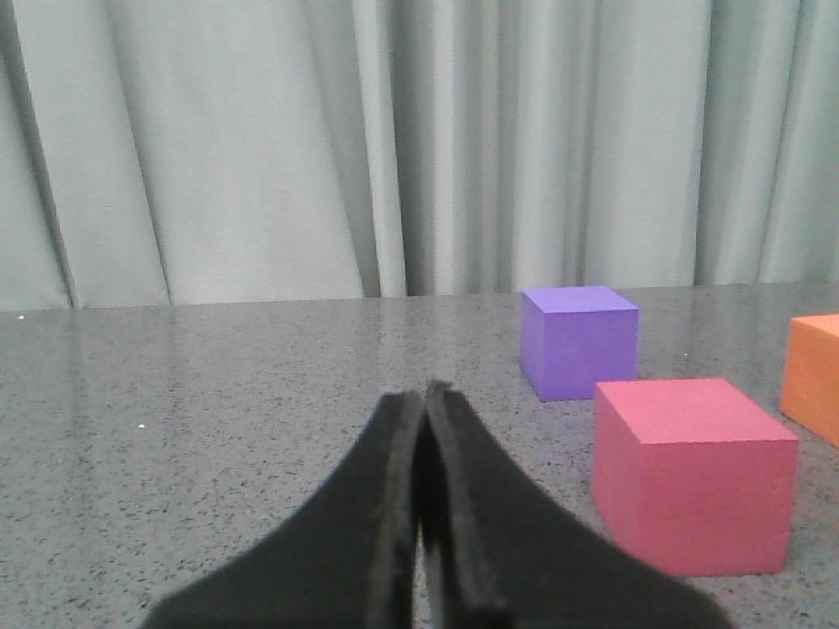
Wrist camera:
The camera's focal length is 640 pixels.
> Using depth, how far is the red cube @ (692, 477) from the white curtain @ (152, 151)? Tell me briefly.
Looks like 22.5 inches.
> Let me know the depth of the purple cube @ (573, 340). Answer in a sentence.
It's roughly 16.0 inches from the lens.
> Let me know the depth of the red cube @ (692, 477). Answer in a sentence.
The depth is 9.6 inches.
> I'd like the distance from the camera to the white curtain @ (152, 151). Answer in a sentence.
I'd say 25.0 inches.
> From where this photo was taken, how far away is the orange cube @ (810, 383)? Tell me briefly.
Depth: 14.4 inches.
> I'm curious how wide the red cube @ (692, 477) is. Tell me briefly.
Just about 3.3 inches.
